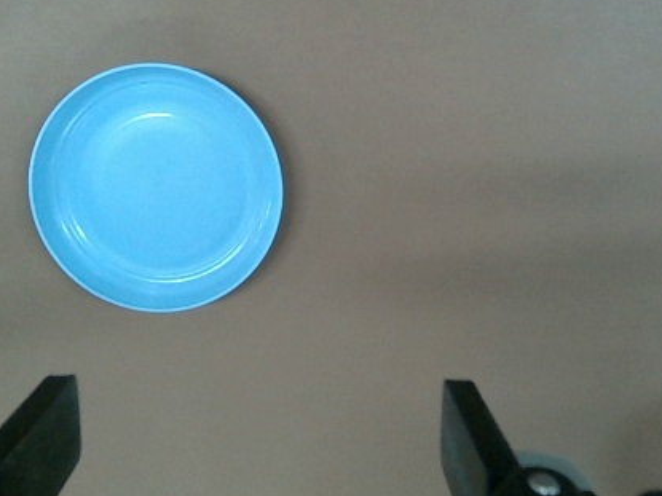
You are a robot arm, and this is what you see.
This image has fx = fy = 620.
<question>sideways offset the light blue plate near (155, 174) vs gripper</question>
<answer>0.110 m to the left.</answer>
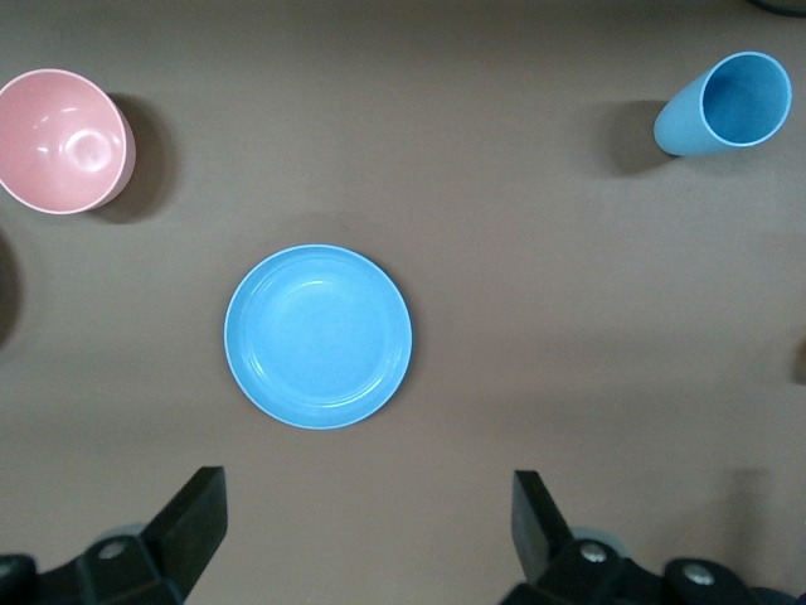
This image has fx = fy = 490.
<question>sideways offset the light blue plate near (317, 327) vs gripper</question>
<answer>0.083 m to the left.</answer>
